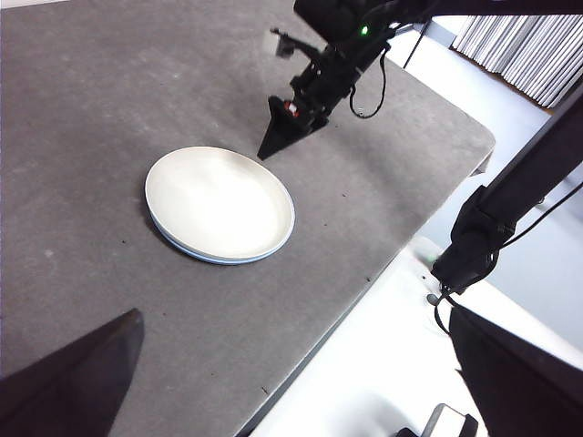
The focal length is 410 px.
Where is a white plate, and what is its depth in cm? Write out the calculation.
Pixel: (217, 204)
Edge pixels: (147, 179), (290, 232)
Size in pixels = sqrt((290 - 147)^2 + (232 - 179)^2) = 153 px
Physical size ≈ 20.4 cm
Depth = focal length * physical size / size in pixels = 410 * 20.4 / 153 = 54.7 cm
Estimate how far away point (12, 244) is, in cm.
46.7
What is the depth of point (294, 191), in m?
0.663
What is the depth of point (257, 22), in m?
0.977
